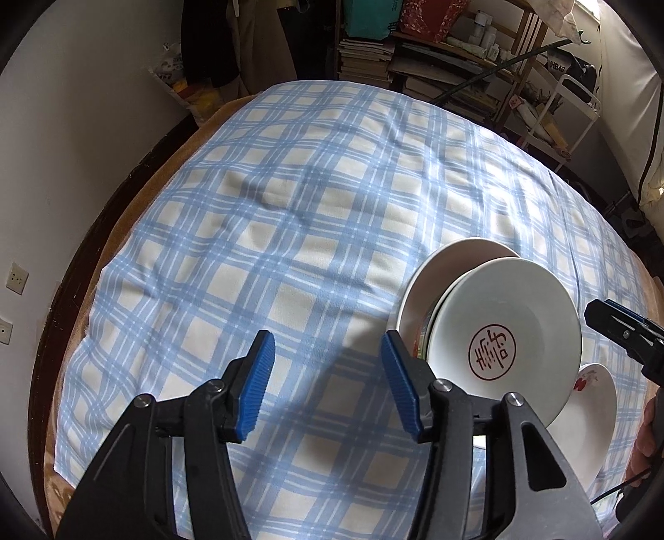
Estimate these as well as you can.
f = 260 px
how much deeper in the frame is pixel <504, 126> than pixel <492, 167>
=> 17.6 inches
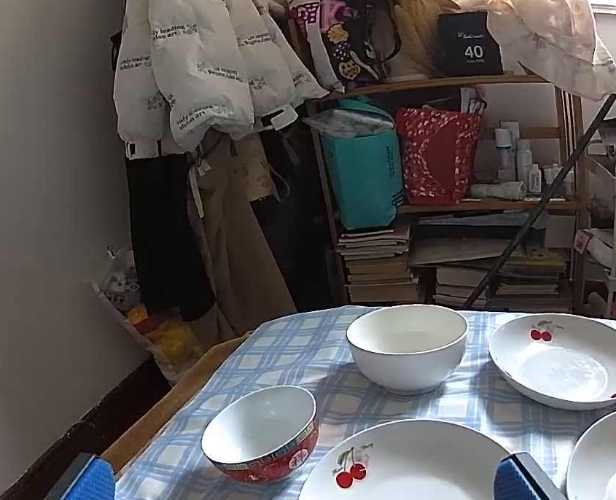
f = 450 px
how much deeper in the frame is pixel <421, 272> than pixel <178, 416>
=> 28.0 inches
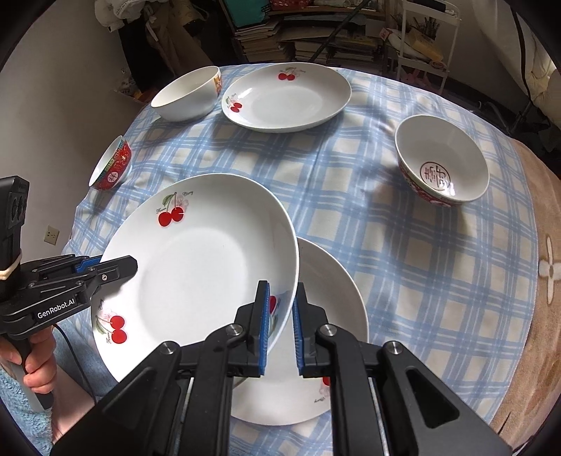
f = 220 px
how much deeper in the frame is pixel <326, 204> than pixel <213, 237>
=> 1.6 inches
